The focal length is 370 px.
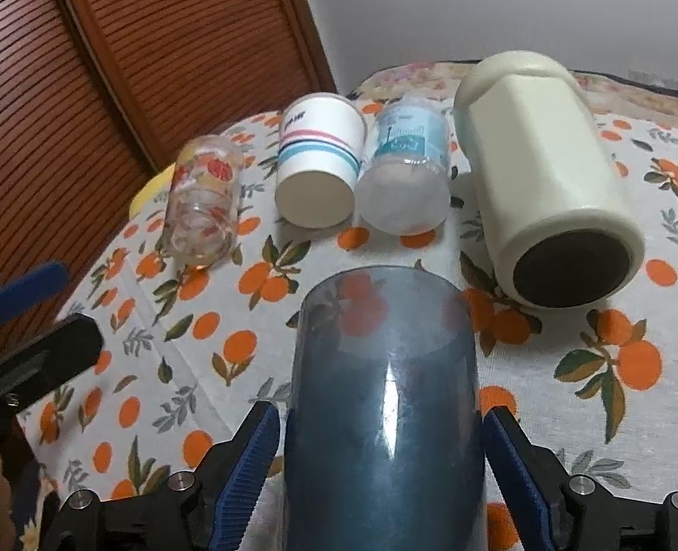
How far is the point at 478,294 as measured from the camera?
0.182 metres

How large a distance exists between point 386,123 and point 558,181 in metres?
0.131

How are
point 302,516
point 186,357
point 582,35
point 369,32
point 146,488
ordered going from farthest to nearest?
point 369,32 > point 582,35 > point 186,357 > point 146,488 > point 302,516

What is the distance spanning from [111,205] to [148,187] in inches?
8.89

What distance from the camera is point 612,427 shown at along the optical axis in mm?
114

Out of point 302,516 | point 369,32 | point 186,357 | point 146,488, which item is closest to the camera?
point 302,516

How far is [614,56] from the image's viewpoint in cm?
133.1

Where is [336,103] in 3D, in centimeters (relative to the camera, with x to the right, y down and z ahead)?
(-0.4, -12.9, 25.9)

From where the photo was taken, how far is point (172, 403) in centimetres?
19.4

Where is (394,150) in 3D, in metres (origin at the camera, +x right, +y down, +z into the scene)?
(0.029, -0.070, 0.196)

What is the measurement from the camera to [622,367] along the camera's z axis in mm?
128

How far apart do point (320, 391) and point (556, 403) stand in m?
0.102

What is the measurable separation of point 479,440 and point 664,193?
23.6 centimetres

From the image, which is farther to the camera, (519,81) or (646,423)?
(519,81)

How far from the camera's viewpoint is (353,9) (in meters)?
1.847

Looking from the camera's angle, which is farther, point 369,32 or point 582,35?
point 369,32

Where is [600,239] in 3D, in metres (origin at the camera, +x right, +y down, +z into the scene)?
(0.098, -0.016, 0.116)

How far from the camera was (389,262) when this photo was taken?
216 millimetres

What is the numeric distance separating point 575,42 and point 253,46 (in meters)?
1.647

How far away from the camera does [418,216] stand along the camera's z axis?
213 millimetres

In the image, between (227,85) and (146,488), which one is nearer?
(146,488)

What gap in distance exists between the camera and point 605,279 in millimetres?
131
